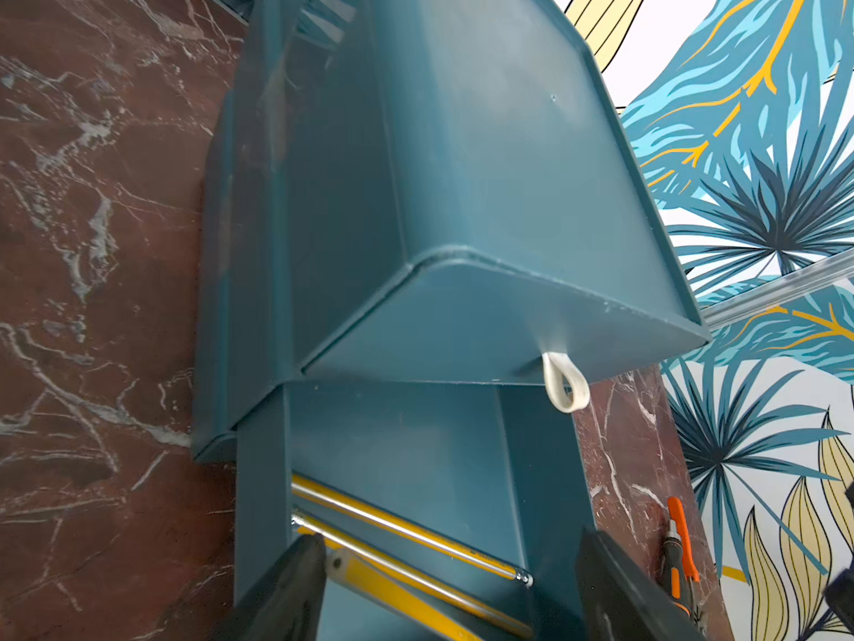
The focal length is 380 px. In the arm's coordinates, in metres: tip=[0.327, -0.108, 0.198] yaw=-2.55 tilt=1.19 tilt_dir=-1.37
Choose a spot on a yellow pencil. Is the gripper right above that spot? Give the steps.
Yellow pencil: pixel (313, 491)
Going straight down, the gripper lands at: (223, 569)
Offset right in the image ~ 0.005 m
Offset up in the image ~ 0.028 m
Image right, in the arm's axes = (cos(yaw), sin(yaw)) = (cos(-2.55), sin(-2.55)) = (-0.830, -0.558)
Image up, in the arm's axes = (-sin(yaw), cos(yaw)) = (0.558, -0.830)
Move = offset right * image right + offset up * image up = 0.005 * (-0.830, -0.558) + 0.028 * (0.558, -0.830) = (0.011, -0.026) m
Target = tip + move = (0.327, -0.108) + (0.011, -0.026) = (0.338, -0.134) m
Distance to move = sqrt(0.011**2 + (-0.026)**2) = 0.028 m
Lined up (within 0.02 m)? 0.028 >= 0.02, so no
